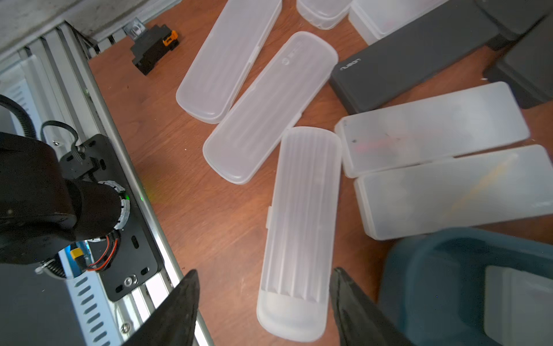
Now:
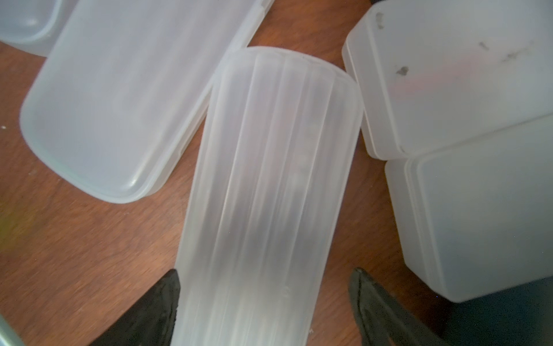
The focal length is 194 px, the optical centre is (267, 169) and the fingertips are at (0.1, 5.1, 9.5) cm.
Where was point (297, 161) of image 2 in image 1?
[317, 170]
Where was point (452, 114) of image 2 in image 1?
[376, 160]
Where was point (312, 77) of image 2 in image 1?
[320, 136]
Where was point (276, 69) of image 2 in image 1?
[305, 134]
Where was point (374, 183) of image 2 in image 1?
[349, 189]
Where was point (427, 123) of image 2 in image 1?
[366, 163]
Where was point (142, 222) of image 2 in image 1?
[238, 196]
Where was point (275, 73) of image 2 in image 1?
[305, 135]
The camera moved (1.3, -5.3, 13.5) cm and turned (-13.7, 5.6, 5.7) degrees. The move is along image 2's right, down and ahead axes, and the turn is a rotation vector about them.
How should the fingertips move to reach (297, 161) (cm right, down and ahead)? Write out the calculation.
In image 1: (317, 170)
Lens distortion: small, but non-square pixels can throw off triangulation
Depth ~ 10.3 cm
Right of the camera = (x - centre x) * depth / focal length = (297 - 267) * 10.3 / 194 = 1.6 cm
Down from the camera = (y - centre y) * depth / focal length = (161 - 169) * 10.3 / 194 = -0.4 cm
From the fingertips = (right, down, depth) - fingertips = (1.6, -0.4, 10.3) - (0.1, 5.1, 9.5) = (1.5, -5.5, 0.8) cm
Is that point where the fingertips would close? no
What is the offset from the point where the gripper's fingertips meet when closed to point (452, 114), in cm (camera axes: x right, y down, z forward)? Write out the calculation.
In image 1: (376, 160)
Lens distortion: small
Corrected for the turn = (376, 160) rotated by (13.7, -5.6, -5.7) degrees = (353, 104)
Disparity in x = 353 - 452 = -99 px
Pixels from centre = 353 - 267 = 86 px
Depth = (focal length * move right - pixels from centre * move ahead) / disparity = (194 * 1.3 - 86 * 13.5) / (-99) = (252.2 - 1161) / (-99) = -908.8 / (-99) = 9.2 cm
Right of the camera ~ 8.8 cm
Down from the camera ~ -2.4 cm
From the fingertips = (right, down, depth) - fingertips = (8.8, -2.4, 9.2) - (0.1, 5.1, 9.5) = (8.7, -7.5, -0.3) cm
Is that point where the fingertips would close? no
